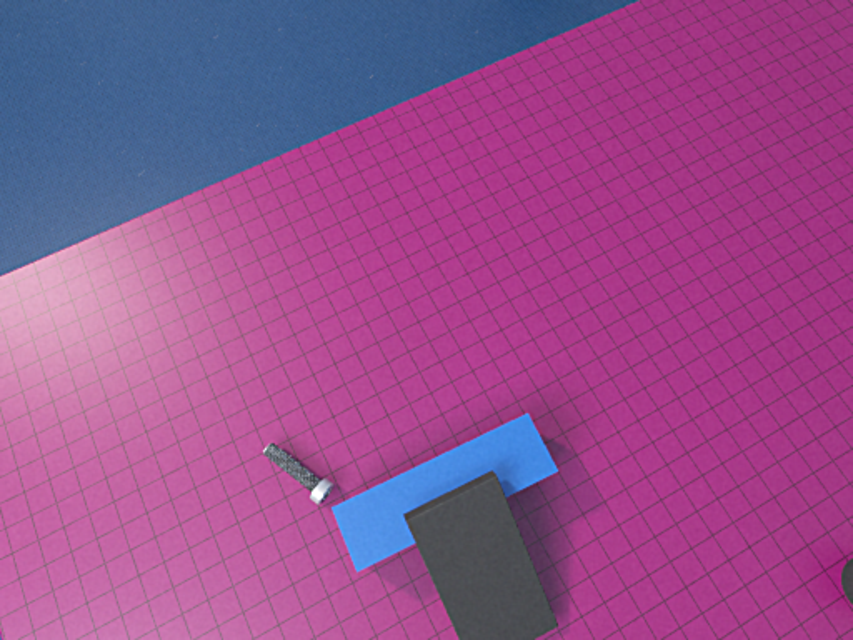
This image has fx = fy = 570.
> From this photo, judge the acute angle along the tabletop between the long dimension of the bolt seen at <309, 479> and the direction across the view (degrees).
about 36 deg
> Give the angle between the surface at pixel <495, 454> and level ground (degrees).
about 0 deg
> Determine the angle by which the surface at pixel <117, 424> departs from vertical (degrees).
about 90 deg
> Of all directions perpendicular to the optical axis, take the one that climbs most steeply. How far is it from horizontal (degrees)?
about 19 deg
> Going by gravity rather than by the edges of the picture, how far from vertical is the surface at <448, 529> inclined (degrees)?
about 63 deg
